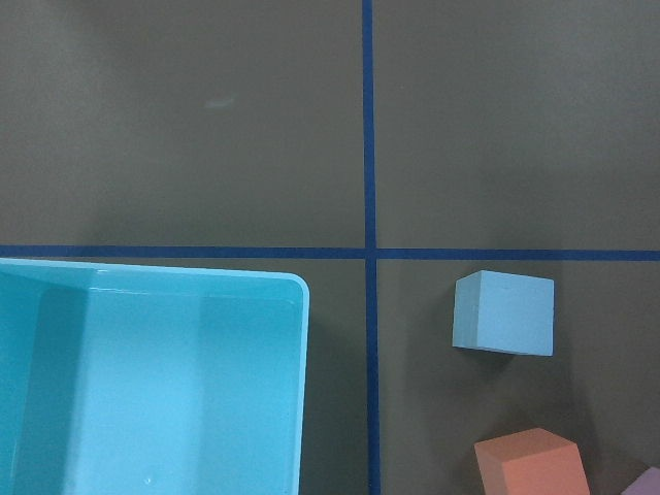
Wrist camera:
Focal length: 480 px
<question>How far from the camera would you say the surface at (654, 320) is? Use a full sentence.</question>
<answer>The camera sees the surface at (654, 320) at a depth of 17.3 in.</answer>
<question>What's the straight distance from the surface at (654, 320) over to the surface at (634, 413)? Use a full sentence.</question>
<answer>Measured point to point, the surface at (654, 320) and the surface at (634, 413) are 3.4 in apart.</answer>
<question>Along the viewing direction, how far away is the surface at (60, 76)? Use a full sentence.</question>
<answer>In this image, the depth of the surface at (60, 76) is roughly 17.7 in.</answer>
<question>Estimate the real-world distance between the surface at (60, 76) and the surface at (650, 183). Use a full sentence.</question>
<answer>distance from the surface at (60, 76) to the surface at (650, 183) is roughly 22.5 in</answer>
<question>how far the surface at (170, 306) from the surface at (152, 194)
Use a full sentence.</question>
<answer>The segment joining the surface at (170, 306) and the surface at (152, 194) has a length of 4.1 in.</answer>
<question>What depth would a depth sensor at the camera report for the surface at (650, 183)? Use a full sentence.</question>
<answer>The camera sees the surface at (650, 183) at a depth of 18.2 in.</answer>
